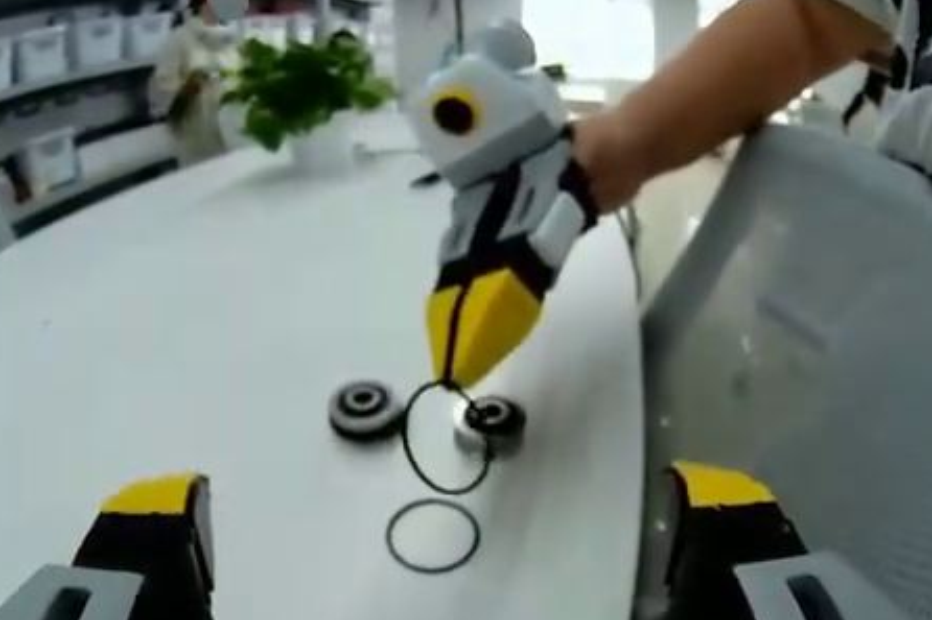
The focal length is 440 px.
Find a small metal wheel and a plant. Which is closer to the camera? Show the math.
Small metal wheel: at (366, 412), depth ~ 24.2 cm
Plant: at (291, 88), depth ~ 78.3 cm
Depths: 24.2 < 78.3
Answer: small metal wheel
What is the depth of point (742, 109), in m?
0.24
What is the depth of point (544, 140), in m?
0.22
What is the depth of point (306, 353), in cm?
32.5
